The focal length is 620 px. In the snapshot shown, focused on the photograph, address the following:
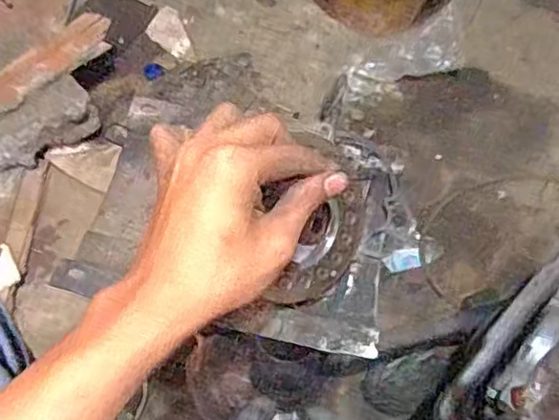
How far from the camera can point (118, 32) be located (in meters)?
1.09

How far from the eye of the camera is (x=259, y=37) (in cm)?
110.2

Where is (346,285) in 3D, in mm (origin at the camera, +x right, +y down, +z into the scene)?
(49, 55, 453)

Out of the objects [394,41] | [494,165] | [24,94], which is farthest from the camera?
[394,41]

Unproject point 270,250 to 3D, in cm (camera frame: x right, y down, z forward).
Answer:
(-0.4, 2.1, 32.5)

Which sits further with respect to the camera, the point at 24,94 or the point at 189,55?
the point at 189,55

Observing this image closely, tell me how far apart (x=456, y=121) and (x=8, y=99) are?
687 millimetres

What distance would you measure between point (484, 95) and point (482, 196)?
0.652ft

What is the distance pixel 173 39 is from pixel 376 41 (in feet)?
1.16

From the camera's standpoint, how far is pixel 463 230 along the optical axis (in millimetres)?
932

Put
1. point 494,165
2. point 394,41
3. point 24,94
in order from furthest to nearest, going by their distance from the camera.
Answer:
point 394,41 > point 494,165 > point 24,94

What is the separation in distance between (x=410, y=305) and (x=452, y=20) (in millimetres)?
491

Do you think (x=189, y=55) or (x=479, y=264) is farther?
(x=189, y=55)

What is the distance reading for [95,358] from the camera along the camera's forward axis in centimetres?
29.7

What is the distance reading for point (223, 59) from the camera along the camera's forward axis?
42.44 inches

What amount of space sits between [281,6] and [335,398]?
70.0cm

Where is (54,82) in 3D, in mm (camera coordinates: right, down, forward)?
(-324, -184, 913)

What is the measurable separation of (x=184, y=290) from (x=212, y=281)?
14 millimetres

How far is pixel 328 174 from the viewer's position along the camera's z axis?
1.169 feet

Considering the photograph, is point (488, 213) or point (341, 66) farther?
point (341, 66)

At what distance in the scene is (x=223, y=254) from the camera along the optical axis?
1.018 feet

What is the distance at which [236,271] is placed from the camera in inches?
12.38

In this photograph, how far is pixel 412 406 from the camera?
781mm
